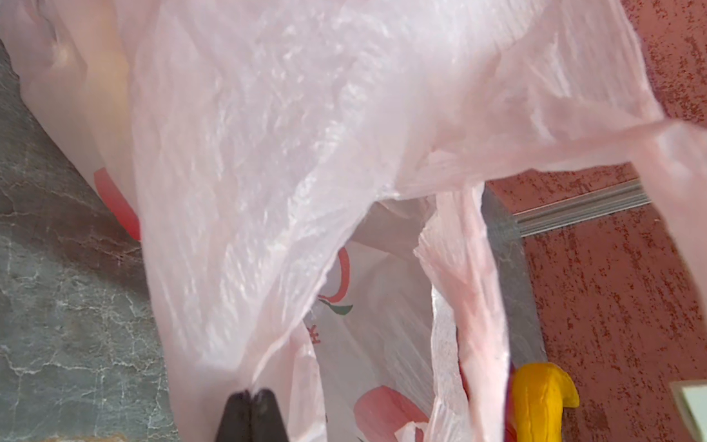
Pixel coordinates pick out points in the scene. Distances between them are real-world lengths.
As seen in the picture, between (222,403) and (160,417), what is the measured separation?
0.166 m

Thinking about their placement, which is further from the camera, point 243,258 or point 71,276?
point 71,276

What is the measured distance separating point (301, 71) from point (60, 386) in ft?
0.615

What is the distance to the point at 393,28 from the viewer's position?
105 millimetres

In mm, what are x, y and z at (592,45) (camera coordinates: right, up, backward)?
(63, 46, -133)

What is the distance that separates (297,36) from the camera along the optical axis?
0.091 m

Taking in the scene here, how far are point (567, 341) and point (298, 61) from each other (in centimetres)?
90.9

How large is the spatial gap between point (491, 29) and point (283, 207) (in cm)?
7.8

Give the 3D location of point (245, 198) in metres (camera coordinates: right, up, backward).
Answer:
(-0.023, 0.004, -0.089)

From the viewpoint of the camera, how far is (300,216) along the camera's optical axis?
0.094 metres

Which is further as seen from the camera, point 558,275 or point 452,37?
point 558,275

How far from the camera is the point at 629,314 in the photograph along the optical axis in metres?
0.863

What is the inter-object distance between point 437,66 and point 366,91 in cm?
2.6

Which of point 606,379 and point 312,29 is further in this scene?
point 606,379

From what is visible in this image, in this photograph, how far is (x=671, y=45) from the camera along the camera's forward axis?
0.676m

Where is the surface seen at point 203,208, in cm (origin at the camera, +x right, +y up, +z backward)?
(-3.1, 0.2, -8.7)

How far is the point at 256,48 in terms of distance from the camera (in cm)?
8.7

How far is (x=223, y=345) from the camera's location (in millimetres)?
90

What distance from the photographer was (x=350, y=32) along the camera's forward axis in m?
0.097

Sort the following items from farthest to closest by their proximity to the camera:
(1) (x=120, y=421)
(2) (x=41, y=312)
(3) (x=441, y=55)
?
(1) (x=120, y=421), (2) (x=41, y=312), (3) (x=441, y=55)

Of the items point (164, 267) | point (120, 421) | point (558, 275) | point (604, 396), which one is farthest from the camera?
point (558, 275)

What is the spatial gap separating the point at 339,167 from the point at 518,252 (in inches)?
33.46

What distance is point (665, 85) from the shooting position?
0.734 metres
